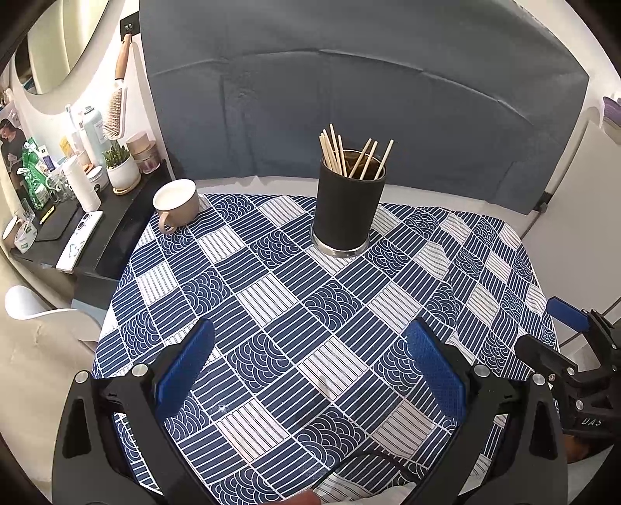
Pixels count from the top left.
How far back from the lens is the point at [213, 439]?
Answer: Approximately 0.229 m.
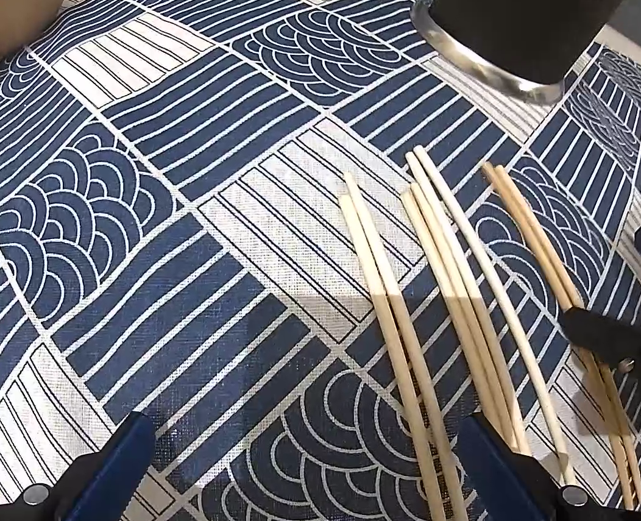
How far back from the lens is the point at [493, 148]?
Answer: Approximately 0.169 m.
